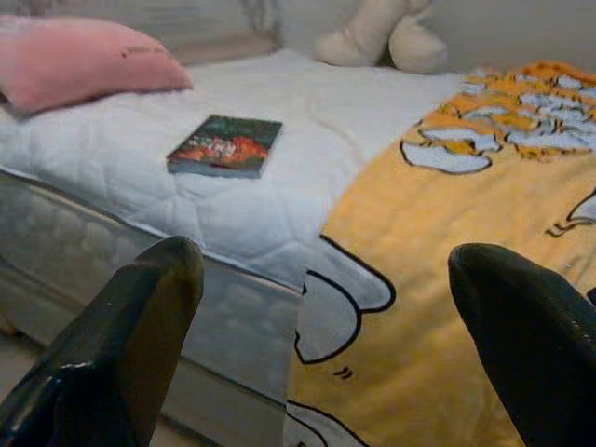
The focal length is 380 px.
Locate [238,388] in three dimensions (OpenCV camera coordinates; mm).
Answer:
(-94, 267, 594)

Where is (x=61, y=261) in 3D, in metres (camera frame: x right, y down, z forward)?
(-0.435, 0.076, 0.689)

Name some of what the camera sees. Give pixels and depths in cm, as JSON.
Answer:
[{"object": "book", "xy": [225, 145], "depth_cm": 60.4}]

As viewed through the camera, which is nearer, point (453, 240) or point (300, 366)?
point (453, 240)

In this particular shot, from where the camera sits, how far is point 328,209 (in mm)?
479

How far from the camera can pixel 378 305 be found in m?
0.411

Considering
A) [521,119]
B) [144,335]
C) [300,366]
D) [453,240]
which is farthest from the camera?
[521,119]

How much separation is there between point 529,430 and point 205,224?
463 millimetres

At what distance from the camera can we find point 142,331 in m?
0.064

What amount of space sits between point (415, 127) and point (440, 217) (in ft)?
1.076

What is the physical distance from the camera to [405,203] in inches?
18.27

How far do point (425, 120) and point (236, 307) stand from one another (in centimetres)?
52.4

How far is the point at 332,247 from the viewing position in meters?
0.444

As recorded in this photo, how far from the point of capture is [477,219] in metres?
0.433

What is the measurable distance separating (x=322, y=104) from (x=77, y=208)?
1.770 ft

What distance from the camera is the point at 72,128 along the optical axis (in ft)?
2.194

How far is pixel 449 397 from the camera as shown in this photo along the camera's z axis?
1.277 feet

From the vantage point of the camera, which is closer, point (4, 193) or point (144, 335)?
point (144, 335)
